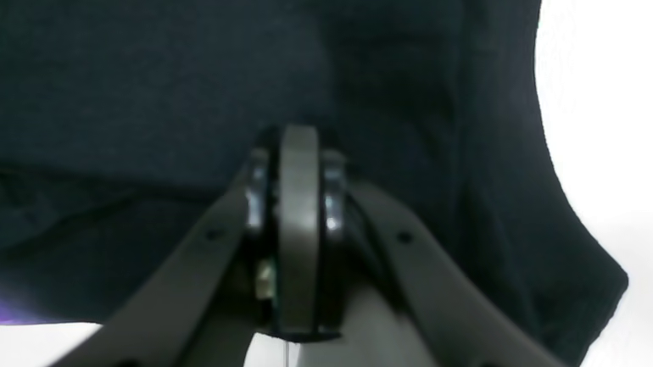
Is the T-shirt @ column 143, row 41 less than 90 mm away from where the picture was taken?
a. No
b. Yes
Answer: a. No
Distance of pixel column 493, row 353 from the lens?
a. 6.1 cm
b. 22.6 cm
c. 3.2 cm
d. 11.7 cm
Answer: a. 6.1 cm
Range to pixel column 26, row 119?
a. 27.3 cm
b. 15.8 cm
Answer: b. 15.8 cm
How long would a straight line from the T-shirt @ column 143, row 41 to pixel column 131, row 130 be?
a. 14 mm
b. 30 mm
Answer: b. 30 mm
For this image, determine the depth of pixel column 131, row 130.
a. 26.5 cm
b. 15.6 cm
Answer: b. 15.6 cm
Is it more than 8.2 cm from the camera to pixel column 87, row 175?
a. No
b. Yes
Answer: b. Yes
